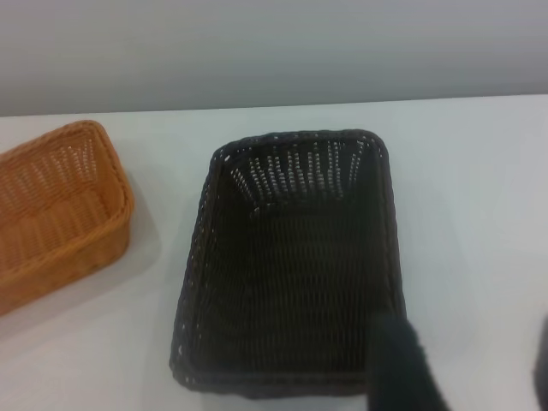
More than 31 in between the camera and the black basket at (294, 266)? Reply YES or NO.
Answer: NO
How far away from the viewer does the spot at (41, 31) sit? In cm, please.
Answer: 75.4 cm
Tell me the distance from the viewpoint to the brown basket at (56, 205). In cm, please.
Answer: 66.4 cm
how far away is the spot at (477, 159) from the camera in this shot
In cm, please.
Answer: 63.3 cm
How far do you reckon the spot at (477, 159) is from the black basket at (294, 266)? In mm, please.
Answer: 266 mm
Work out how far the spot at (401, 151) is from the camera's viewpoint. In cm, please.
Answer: 65.8 cm
